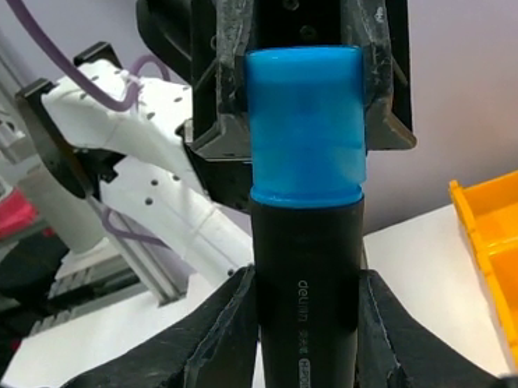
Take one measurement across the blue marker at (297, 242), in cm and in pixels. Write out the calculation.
Real size ≈ 2.6 cm
Opposite edges: (254, 244), (360, 240)
Size in the image = √((360 - 254)² + (244 - 240)²) = 106 px
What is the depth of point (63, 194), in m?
1.042
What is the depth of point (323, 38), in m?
0.188
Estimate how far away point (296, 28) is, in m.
0.186
